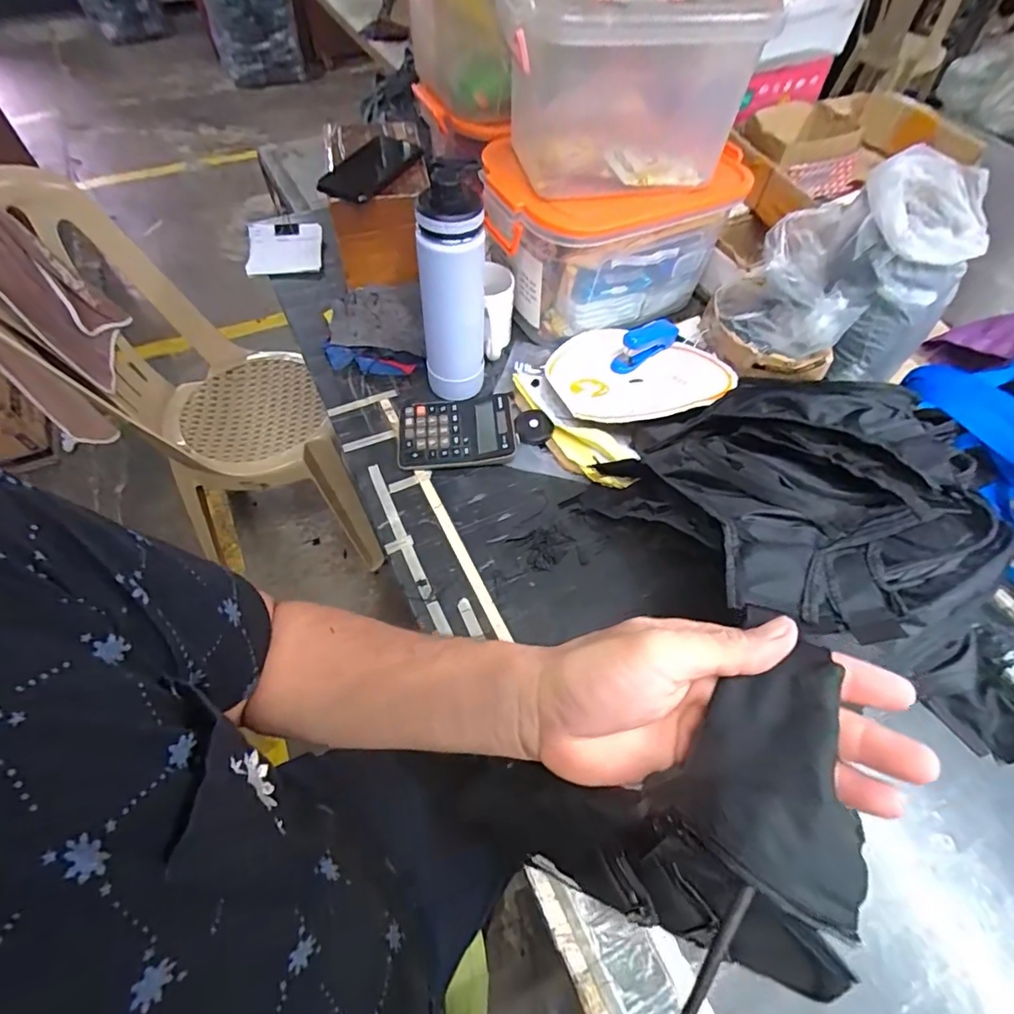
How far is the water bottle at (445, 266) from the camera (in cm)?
61.5
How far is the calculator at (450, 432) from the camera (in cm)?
66.6
